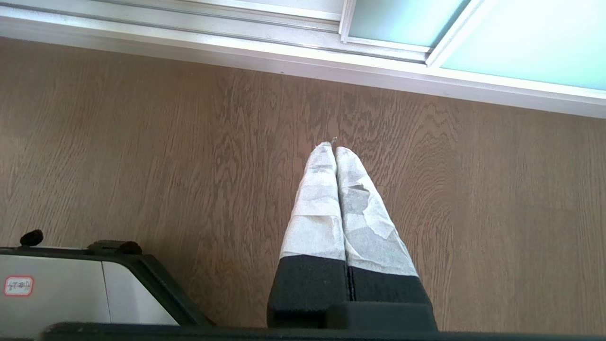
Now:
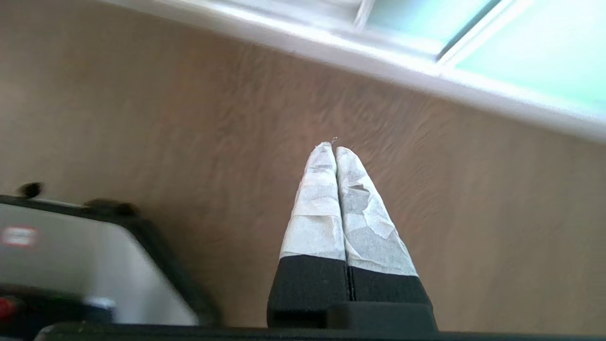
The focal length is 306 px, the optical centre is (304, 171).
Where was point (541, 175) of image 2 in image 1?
[549, 163]
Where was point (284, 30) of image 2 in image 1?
[270, 52]
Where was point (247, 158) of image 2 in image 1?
[247, 182]
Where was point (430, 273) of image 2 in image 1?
[448, 280]
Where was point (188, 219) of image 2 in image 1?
[193, 251]
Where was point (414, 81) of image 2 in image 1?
[404, 86]
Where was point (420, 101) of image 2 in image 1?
[413, 104]
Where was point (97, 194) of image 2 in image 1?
[100, 237]
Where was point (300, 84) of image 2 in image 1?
[292, 103]
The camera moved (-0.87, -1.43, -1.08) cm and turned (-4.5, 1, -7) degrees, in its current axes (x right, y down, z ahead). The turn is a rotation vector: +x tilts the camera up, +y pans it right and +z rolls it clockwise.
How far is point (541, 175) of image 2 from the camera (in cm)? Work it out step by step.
Same point in image 1: (549, 163)
Lens distortion: small
Corrected for the turn = (549, 163) rotated by (4.5, -1, 7) degrees = (541, 169)
Disparity in y = 169 - 175 = -6 px, too small to triangulate
Estimated depth ~ 71.0 cm
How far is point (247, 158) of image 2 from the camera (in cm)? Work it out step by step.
Same point in image 1: (247, 182)
Lens distortion: small
Corrected for the turn = (247, 182) rotated by (4.5, -1, 7) degrees = (242, 151)
Disparity in y = 151 - 158 = -7 px, too small to triangulate
Estimated depth ~ 66.1 cm
